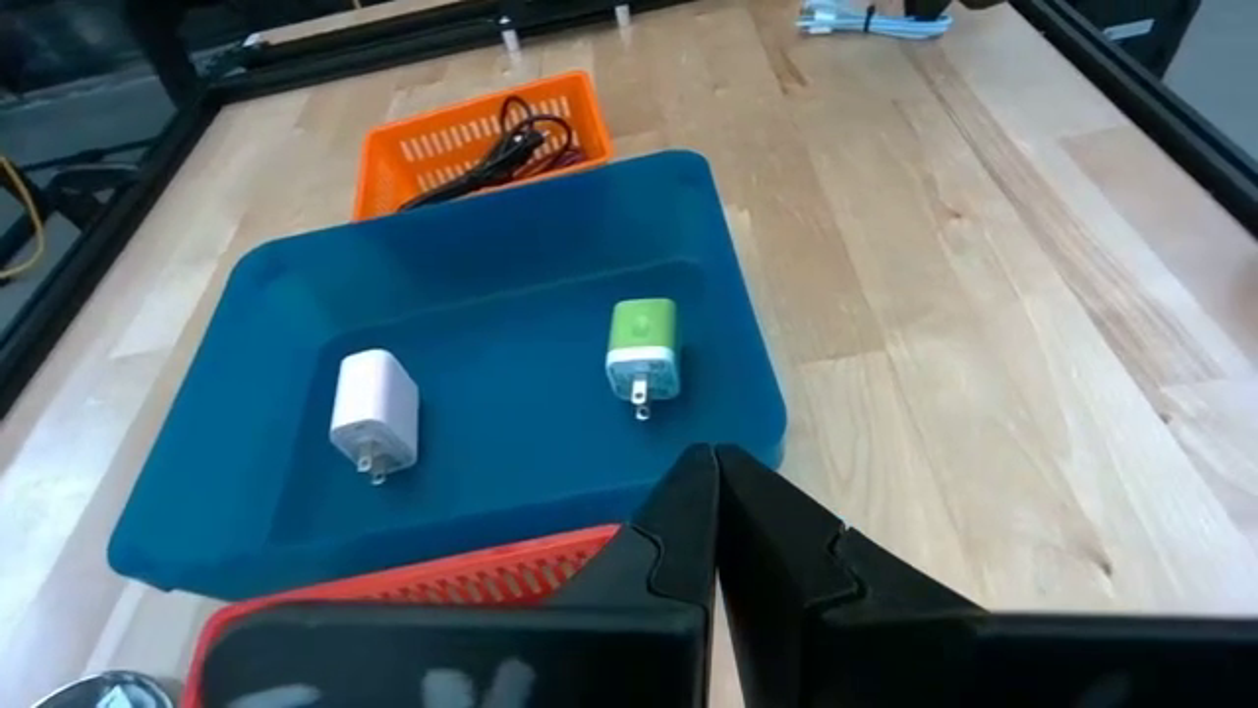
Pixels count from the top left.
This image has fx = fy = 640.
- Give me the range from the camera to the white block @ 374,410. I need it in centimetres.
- 28.4 centimetres
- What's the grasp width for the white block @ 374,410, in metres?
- 0.041 metres
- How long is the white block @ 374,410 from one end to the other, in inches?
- 2.5 inches
